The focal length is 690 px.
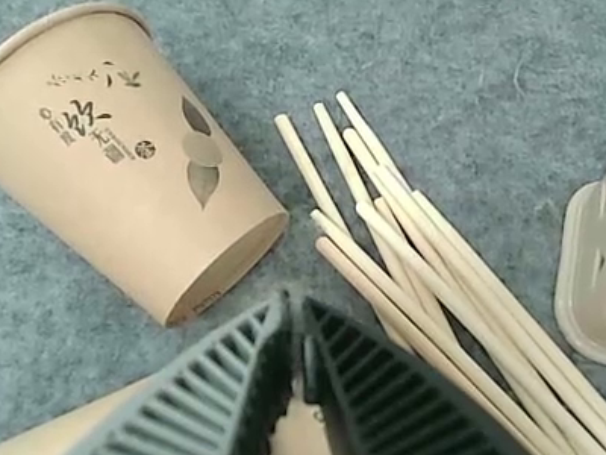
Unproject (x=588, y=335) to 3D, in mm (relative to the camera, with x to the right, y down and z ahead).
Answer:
(94, 36, 222)

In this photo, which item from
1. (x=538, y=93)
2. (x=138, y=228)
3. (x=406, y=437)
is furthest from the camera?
(x=538, y=93)

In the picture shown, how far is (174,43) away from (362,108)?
3.13 inches

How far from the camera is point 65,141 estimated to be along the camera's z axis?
0.632 feet

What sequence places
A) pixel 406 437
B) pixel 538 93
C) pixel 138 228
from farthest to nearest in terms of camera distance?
pixel 538 93 > pixel 138 228 > pixel 406 437

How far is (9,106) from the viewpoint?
19.3cm

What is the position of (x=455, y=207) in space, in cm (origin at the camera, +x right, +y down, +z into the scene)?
(5.7, -0.8, 25.4)

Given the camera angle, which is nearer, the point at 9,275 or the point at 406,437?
the point at 406,437

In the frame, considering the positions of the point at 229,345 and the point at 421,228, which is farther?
the point at 421,228

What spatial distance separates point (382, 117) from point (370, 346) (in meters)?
0.167

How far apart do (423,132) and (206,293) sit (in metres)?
0.107

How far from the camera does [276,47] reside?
275mm

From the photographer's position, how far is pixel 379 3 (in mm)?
281

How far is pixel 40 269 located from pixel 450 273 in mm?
141

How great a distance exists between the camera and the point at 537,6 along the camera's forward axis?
281 millimetres

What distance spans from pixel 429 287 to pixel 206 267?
0.074 metres

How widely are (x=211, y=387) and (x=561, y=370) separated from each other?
14.9 centimetres

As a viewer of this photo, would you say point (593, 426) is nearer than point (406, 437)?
No

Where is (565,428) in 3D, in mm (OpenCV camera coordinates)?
(80, 61, 209)

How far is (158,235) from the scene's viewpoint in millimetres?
194

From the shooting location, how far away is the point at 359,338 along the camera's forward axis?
0.111m

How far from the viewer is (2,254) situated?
0.250 meters

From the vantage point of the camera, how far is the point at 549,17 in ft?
0.919
